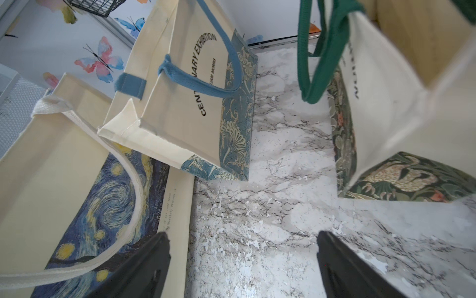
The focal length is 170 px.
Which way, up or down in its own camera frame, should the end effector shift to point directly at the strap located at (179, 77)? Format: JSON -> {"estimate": "up"}
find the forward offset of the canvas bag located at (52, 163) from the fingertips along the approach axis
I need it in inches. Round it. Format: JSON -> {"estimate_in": 5}
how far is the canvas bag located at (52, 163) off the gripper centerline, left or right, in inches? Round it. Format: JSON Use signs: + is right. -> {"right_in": -10}
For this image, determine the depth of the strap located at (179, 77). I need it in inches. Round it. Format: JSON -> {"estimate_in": 8}
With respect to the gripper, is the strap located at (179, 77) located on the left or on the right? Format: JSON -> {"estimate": "left"}
